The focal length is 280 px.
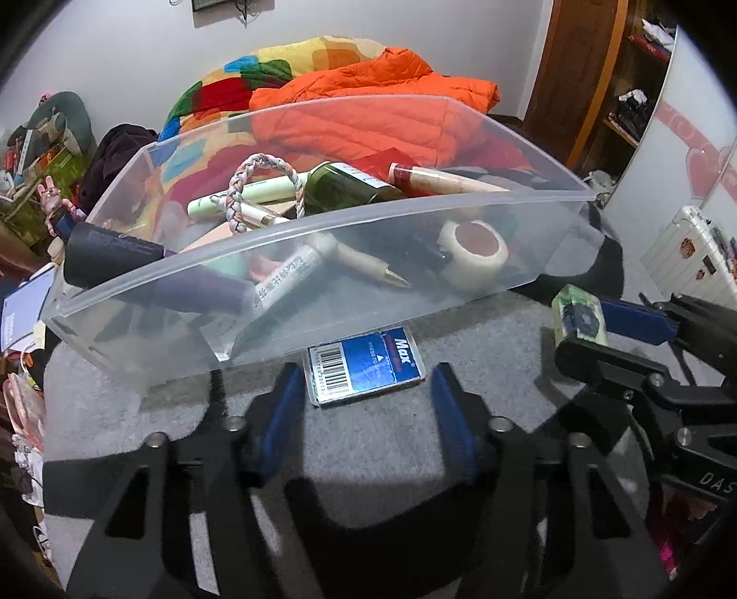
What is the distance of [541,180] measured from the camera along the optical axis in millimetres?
138

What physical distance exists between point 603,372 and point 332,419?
0.377ft

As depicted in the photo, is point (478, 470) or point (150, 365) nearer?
point (478, 470)

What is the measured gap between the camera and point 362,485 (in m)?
0.096

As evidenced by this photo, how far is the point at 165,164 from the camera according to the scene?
15.7cm

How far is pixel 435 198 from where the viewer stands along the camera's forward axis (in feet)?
0.281

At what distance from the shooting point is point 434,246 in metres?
0.099

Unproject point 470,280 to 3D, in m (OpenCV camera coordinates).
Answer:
(0.048, -0.008, 0.130)

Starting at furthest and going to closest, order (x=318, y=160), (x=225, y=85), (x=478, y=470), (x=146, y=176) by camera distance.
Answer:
(x=225, y=85), (x=318, y=160), (x=146, y=176), (x=478, y=470)

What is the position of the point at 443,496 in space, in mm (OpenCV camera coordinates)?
(30, 81, 92)

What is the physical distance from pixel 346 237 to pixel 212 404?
0.335ft

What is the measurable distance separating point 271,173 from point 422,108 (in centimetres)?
13.5

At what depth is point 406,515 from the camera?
87 mm

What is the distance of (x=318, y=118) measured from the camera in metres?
0.179

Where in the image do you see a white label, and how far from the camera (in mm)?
[362,175], 148 mm

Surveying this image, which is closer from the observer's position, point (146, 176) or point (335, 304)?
point (335, 304)

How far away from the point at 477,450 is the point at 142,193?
0.763 ft

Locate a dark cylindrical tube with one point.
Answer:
(115,251)

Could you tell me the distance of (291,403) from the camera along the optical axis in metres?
0.097
